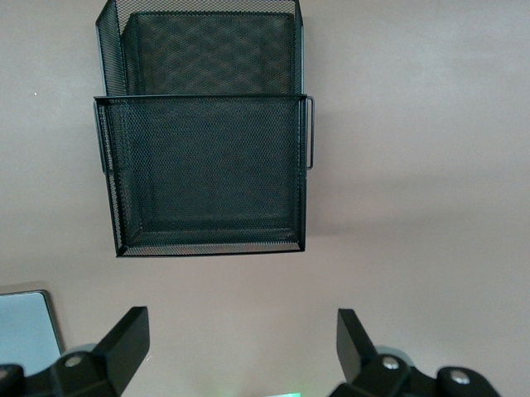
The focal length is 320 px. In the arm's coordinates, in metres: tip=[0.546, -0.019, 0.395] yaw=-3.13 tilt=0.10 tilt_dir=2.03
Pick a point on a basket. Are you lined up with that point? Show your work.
Basket: at (203, 115)
Where the gripper would land: (248, 190)
Error right in the picture ≈ -0.062 m
Error up in the picture ≈ 0.118 m
Picture right, in the arm's axes = (cos(yaw), sin(yaw)) = (cos(-3.13), sin(-3.13)) = (-1.000, -0.012)
Picture up, in the arm's axes = (-sin(yaw), cos(yaw)) = (0.012, -1.000)
Move = error right × picture right + error up × picture up = -0.062 × (-1.000, -0.012) + 0.118 × (0.012, -1.000) = (0.063, -0.117) m
New position = tip + move = (0.546, -0.019) + (0.063, -0.117) = (0.609, -0.136) m
Distance to move = √(0.063² + (-0.117)²) = 0.133 m
Lined up (within 0.02 m)? 0.133 ≥ 0.02, so no
